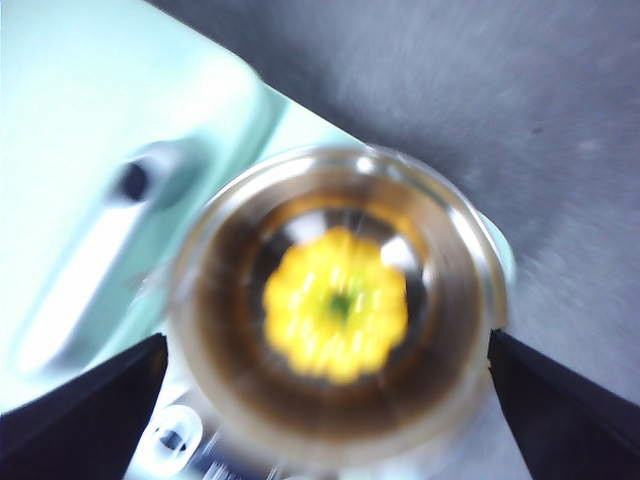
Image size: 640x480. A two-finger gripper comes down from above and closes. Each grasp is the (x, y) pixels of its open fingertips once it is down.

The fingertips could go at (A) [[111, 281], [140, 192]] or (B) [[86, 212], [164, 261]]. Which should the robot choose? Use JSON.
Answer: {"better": "B", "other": "too_narrow"}

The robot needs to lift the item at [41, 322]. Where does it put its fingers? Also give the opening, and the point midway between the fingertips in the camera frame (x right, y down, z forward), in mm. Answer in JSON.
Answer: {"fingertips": [[91, 198], [149, 294]], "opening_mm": 60, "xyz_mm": [-109, 4, 238]}

